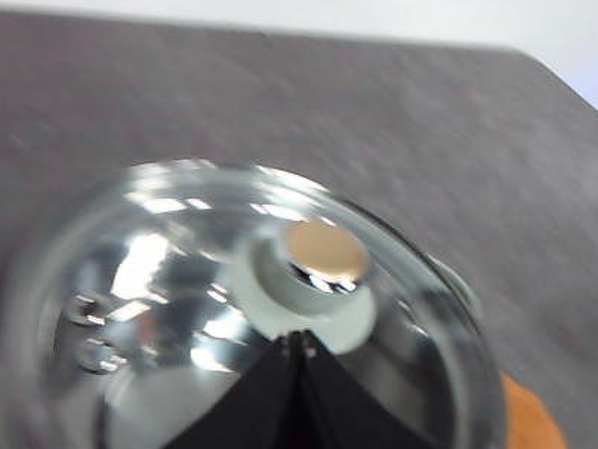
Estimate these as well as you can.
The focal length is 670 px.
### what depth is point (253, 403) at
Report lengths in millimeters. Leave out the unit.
98

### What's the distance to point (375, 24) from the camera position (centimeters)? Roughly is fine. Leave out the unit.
98

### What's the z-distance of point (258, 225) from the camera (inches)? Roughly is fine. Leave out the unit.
16

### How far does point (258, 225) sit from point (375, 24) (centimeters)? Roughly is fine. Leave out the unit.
66

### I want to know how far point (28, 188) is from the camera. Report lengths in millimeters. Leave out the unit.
528

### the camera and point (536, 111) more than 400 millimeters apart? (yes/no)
Yes.

